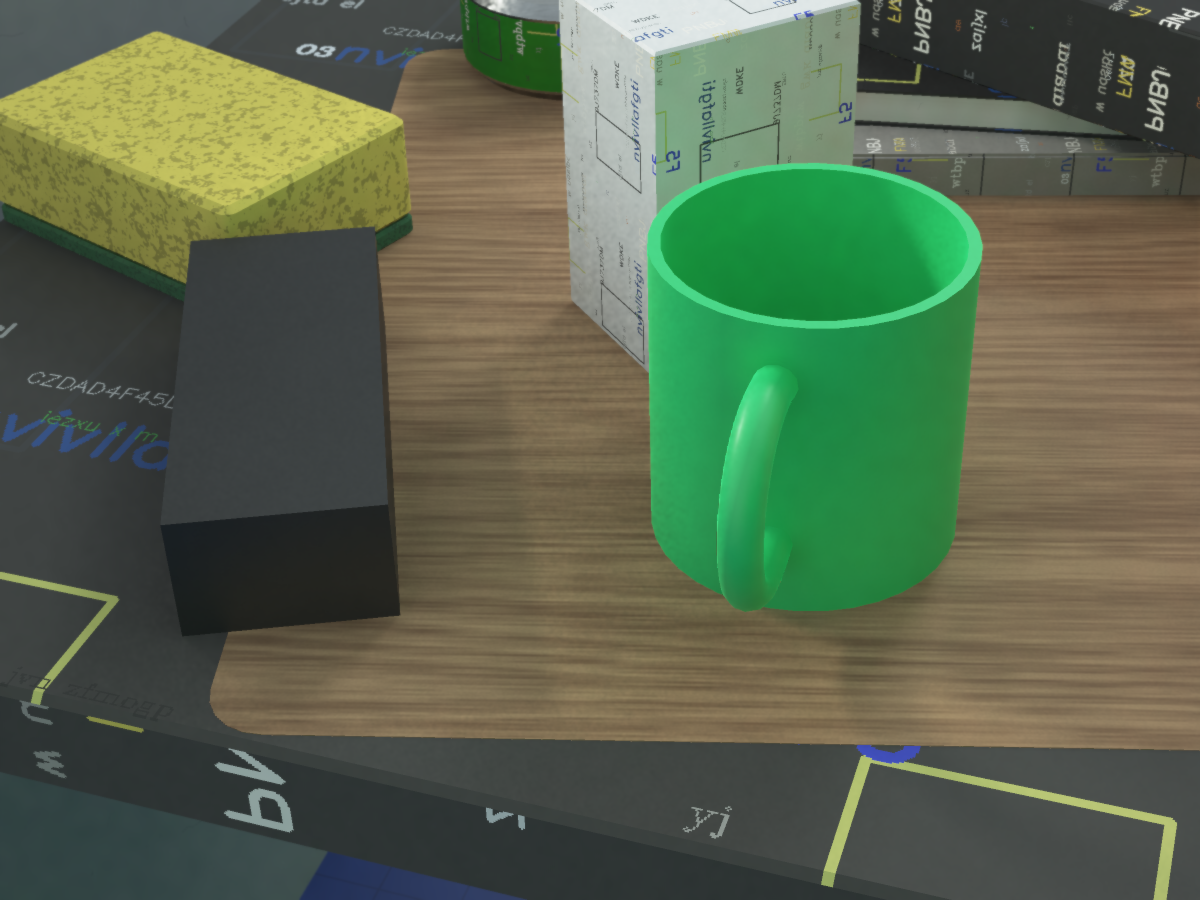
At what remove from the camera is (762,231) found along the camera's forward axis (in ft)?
1.594

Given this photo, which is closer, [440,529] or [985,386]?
[440,529]

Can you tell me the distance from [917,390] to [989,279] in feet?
0.525

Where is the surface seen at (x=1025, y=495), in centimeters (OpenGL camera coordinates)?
(10.7, -1.1, -49.8)

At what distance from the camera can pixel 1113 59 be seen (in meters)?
0.589

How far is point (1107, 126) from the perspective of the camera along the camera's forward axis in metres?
0.601

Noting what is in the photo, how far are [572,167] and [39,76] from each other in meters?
0.405

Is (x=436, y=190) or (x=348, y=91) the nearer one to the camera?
(x=436, y=190)

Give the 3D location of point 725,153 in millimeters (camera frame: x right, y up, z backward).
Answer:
(32, 77, -513)

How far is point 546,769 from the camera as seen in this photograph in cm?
42.4

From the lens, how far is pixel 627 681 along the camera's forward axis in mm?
445

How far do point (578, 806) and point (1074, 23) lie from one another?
0.307 m

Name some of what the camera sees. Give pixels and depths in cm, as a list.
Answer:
- mug (809, 380): 42.6 cm
- block (281, 436): 47.0 cm

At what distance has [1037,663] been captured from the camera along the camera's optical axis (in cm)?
44.7

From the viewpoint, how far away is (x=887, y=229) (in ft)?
1.572

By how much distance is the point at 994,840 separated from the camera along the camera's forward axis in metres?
0.404

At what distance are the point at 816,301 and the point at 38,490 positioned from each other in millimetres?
205

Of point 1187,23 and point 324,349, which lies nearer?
point 324,349
